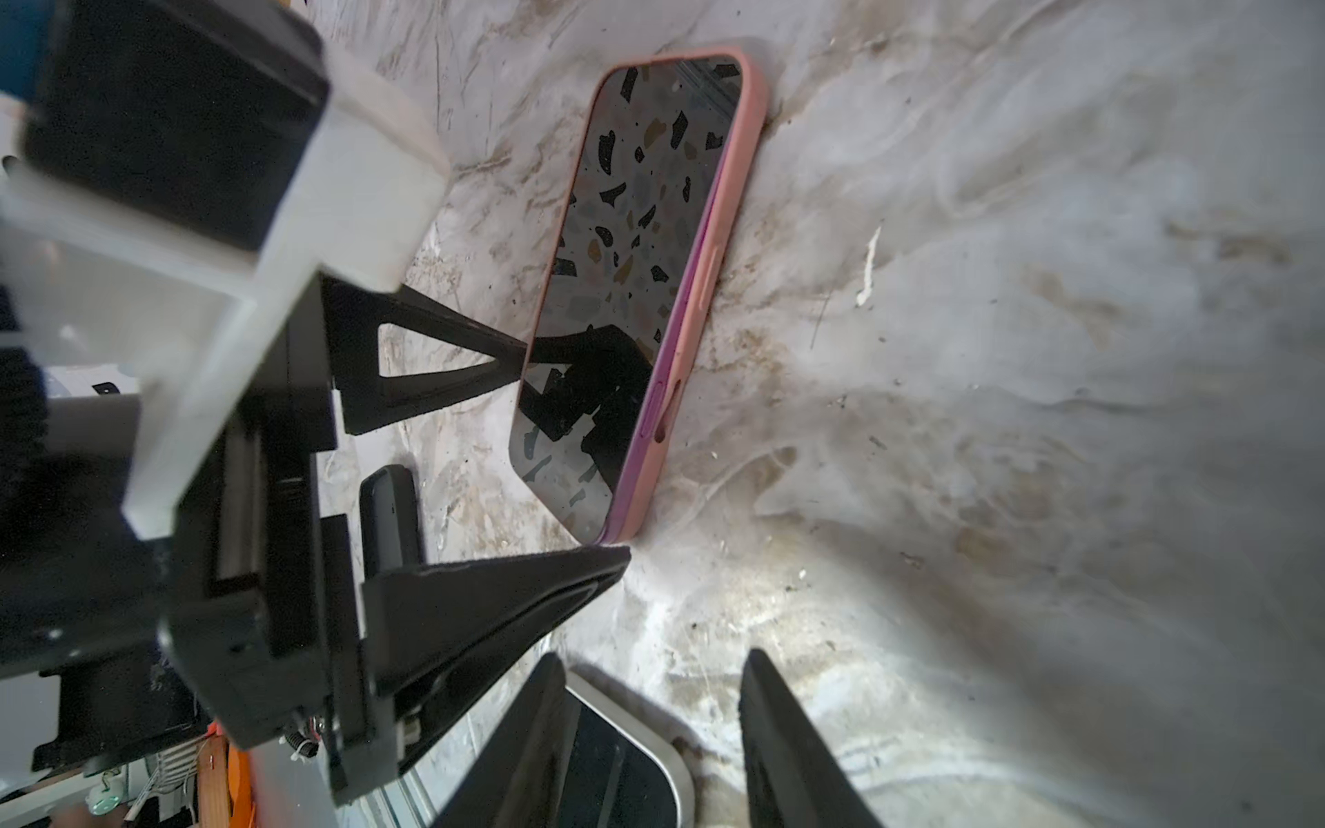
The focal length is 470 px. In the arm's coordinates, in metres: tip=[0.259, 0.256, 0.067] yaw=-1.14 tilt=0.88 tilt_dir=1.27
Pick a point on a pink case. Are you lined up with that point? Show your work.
Pink case: pixel (646, 455)
Spot straight below the gripper: (769, 610)
Error right in the image ≈ -0.038 m
Error up in the image ≈ 0.040 m
Image right, in the arm's axes = (cos(yaw), sin(yaw)) = (cos(-1.14), sin(-1.14)) = (0.418, -0.909)
Image up, in the arm's axes = (-sin(yaw), cos(yaw)) = (0.909, 0.418)
Move = error right × image right + error up × image up = -0.038 × (0.418, -0.909) + 0.040 × (0.909, 0.418) = (0.020, 0.051) m
Target = tip + move = (0.259, 0.256) + (0.020, 0.051) = (0.279, 0.307) m
Distance to move = √(0.020² + 0.051²) = 0.055 m
Lined up (within 0.02 m)? 0.055 ≥ 0.02, so no
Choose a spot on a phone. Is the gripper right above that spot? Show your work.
Phone: pixel (664, 156)
Spot straight below the gripper: (769, 610)
Error right in the image ≈ -0.026 m
Error up in the image ≈ 0.131 m
Image right, in the arm's axes = (cos(yaw), sin(yaw)) = (cos(-1.14), sin(-1.14)) = (0.418, -0.909)
Image up, in the arm's axes = (-sin(yaw), cos(yaw)) = (0.909, 0.418)
Move = error right × image right + error up × image up = -0.026 × (0.418, -0.909) + 0.131 × (0.909, 0.418) = (0.108, 0.078) m
Target = tip + move = (0.259, 0.256) + (0.108, 0.078) = (0.367, 0.334) m
Distance to move = √(0.108² + 0.078²) = 0.133 m
Lined up (within 0.02 m)? 0.133 ≥ 0.02, so no
